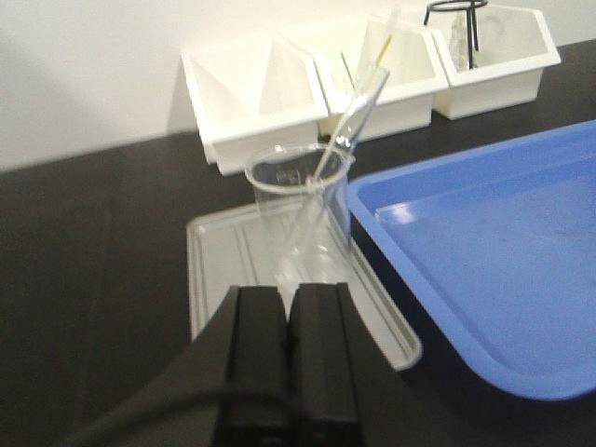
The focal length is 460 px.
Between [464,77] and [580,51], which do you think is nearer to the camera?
[464,77]

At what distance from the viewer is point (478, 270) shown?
0.353m

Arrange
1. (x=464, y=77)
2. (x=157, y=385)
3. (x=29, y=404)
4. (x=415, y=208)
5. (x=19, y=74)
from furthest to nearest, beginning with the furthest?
(x=19, y=74) > (x=464, y=77) > (x=415, y=208) > (x=29, y=404) > (x=157, y=385)

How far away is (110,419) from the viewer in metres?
0.064

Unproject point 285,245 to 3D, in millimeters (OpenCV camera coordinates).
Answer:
(-2, 30, 336)

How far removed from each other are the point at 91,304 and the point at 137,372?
100mm

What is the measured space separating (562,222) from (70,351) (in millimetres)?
406

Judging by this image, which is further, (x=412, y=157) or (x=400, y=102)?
(x=400, y=102)

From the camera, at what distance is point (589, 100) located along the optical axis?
24.03 inches

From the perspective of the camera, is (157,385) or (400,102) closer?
(157,385)

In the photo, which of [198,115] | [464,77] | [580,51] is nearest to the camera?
[198,115]

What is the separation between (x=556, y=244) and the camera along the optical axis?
14.39 inches

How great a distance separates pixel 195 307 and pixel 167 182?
0.260 metres

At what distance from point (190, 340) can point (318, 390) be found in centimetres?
27.8

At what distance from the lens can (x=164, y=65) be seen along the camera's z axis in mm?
693

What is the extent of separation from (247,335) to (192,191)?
46.9 centimetres

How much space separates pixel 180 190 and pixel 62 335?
9.10 inches

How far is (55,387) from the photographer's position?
1.039ft

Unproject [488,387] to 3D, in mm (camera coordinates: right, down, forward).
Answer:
(115, 106, 266)

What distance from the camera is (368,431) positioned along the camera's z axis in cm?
6.7

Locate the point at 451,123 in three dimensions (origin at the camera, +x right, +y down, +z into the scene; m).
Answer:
(0.215, -0.107, 0.609)

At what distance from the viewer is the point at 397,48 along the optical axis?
644 millimetres

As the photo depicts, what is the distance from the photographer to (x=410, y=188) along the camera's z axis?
0.443m
